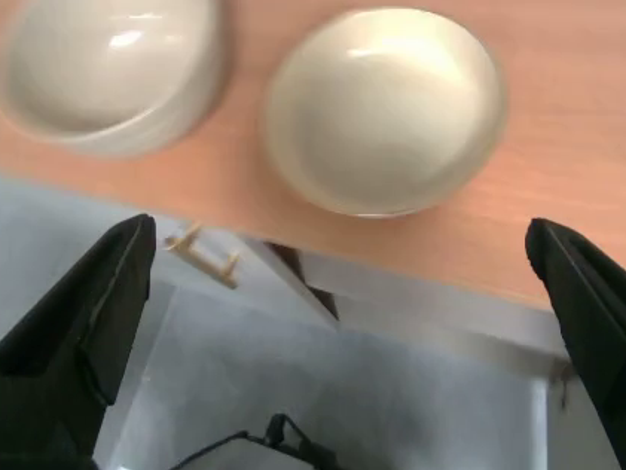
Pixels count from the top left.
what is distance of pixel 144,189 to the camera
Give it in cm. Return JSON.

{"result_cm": 33.1}

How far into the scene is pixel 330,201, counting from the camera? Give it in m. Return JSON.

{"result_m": 0.294}

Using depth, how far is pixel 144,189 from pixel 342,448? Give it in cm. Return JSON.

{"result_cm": 80.1}

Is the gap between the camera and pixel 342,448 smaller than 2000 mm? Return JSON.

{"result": true}

